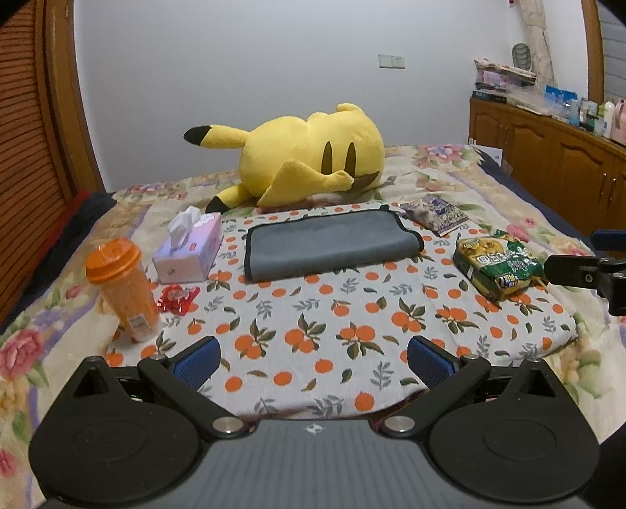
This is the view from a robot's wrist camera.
Determine whether the orange-print cloth located at <313, 313> or pixel <226, 139> is closer to the camera.
The orange-print cloth located at <313, 313>.

What's the extra depth of the bed located at <509, 204> beyond pixel <516, 328>?
36.9 cm.

Distance from camera: which is greater, the folded towel located at <331, 245> or pixel <393, 117>?
Pixel <393, 117>.

What's the straight distance from the folded towel located at <331, 245> over to pixel <516, 328>?
32.7 cm.

checking depth order, pixel <393, 307> or pixel <349, 248> nearer the camera?
Pixel <393, 307>.

Depth check: which is nearer the camera, pixel <284, 213> or pixel <288, 250>?
Pixel <288, 250>.

How distant is the orange-print cloth located at <313, 313> from the bed located at <509, 204>?
68.8 cm.

